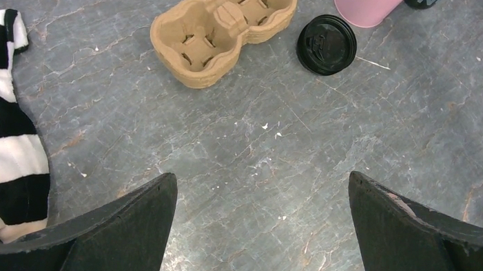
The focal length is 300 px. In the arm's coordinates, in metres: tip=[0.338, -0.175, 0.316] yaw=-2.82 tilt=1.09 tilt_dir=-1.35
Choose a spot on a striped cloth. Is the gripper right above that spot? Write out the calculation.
Striped cloth: at (7, 157)
Going straight down, the gripper lands at: (226, 193)
Gap right in the image: about -0.267 m
Gap up in the image: about 0.043 m
Image right, in the arm's axes = (cos(yaw), sin(yaw)) = (cos(-2.82), sin(-2.82)) = (-0.949, -0.316)
Image up, in the arm's axes = (-sin(yaw), cos(yaw)) = (0.316, -0.949)
Move = gap right * image right + gap up * image up = -0.267 * (-0.949, -0.316) + 0.043 * (0.316, -0.949) = (0.267, 0.044) m
New position = tip + move = (0.338, -0.175) + (0.267, 0.044) = (0.605, -0.131) m
Distance to move = sqrt(0.267^2 + 0.044^2) = 0.271 m
Lined up (within 0.02 m)? 0.271 >= 0.02, so no
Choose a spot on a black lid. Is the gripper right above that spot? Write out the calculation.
Black lid: at (326, 42)
Going straight down, the gripper lands at: (226, 193)
Gap right in the image: about 0.153 m
Gap up in the image: about 0.239 m
Image right, in the arm's axes = (cos(yaw), sin(yaw)) = (cos(-2.82), sin(-2.82)) = (-0.949, -0.316)
Image up, in the arm's axes = (-sin(yaw), cos(yaw)) = (0.316, -0.949)
Move = gap right * image right + gap up * image up = 0.153 * (-0.949, -0.316) + 0.239 * (0.316, -0.949) = (-0.070, -0.275) m
New position = tip + move = (0.338, -0.175) + (-0.070, -0.275) = (0.268, -0.450) m
Distance to move = sqrt((-0.070)^2 + (-0.275)^2) = 0.284 m
Lined up (within 0.02 m)? 0.284 >= 0.02, so no
